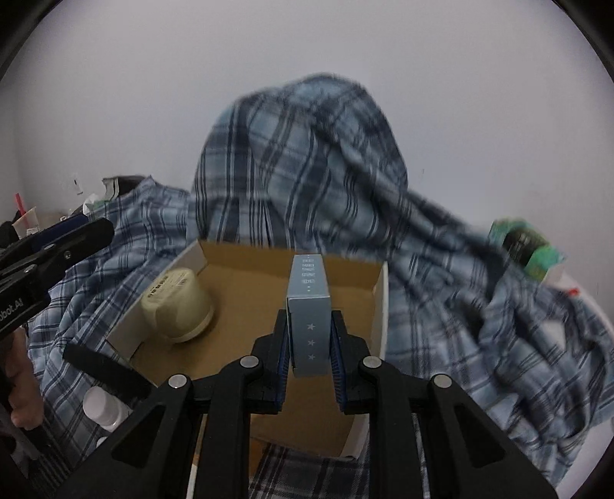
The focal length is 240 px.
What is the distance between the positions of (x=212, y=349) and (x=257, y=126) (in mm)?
235

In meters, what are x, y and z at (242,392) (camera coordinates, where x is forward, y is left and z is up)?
(0.060, 0.019, -0.041)

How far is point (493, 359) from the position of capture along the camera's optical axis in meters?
0.160

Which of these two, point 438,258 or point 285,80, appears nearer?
point 438,258

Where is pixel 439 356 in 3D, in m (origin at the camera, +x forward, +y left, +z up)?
(0.174, -0.120, -0.090)

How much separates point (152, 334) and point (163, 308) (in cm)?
6.8

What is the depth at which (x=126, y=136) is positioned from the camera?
0.418m

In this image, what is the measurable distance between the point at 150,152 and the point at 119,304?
0.391 metres

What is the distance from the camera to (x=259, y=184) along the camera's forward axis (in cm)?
26.9

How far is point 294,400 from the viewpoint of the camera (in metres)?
0.165

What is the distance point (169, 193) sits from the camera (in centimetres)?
35.2

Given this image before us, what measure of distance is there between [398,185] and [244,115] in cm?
18.2

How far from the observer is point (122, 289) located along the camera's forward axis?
0.249 metres

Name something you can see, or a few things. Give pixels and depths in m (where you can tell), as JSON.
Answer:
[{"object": "grey-blue rectangular box", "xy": [309, 303], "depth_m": 0.095}, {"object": "cardboard box", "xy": [378, 307]}, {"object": "green packet", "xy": [533, 253]}]

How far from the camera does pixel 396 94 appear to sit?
0.928ft

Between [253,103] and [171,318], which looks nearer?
[171,318]

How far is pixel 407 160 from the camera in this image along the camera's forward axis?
0.343 metres

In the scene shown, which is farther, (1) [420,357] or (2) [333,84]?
(2) [333,84]
